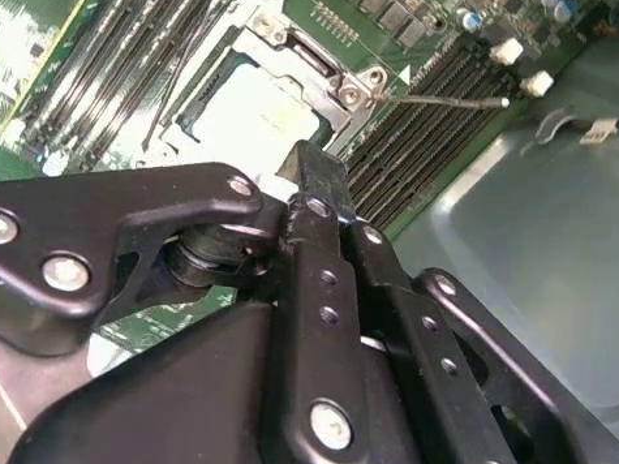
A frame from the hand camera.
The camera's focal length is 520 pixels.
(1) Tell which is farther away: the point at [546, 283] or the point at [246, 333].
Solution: The point at [546, 283]
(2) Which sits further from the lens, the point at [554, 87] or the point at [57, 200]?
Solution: The point at [554, 87]
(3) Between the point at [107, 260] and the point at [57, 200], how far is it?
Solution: 1.5 cm
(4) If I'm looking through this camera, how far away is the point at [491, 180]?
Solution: 23.6 cm
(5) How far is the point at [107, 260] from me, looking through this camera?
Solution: 7.6 cm
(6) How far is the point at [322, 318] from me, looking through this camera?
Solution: 8.6 cm
